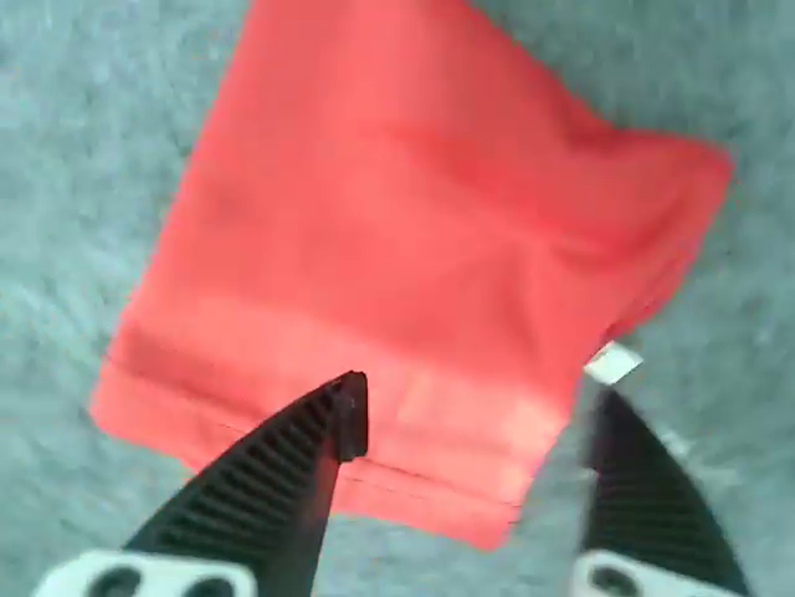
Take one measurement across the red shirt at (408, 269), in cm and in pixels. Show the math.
Actual size ≈ 15.2 cm
Opposite edges: (183, 174), (598, 349)
Size in pixels = √((598 - 183)² + (349 - 174)²) = 450 px
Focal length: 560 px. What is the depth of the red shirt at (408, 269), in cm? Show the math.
Depth = focal length × actual size / size in pixels = 560 × 15.2 / 450 = 18.9 cm
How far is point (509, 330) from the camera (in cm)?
18.8
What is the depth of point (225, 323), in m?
0.204
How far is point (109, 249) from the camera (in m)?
0.196
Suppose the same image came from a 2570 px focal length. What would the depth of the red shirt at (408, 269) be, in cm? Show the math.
Depth = focal length × actual size / size in pixels = 2570 × 15.2 / 450 = 86.8 cm
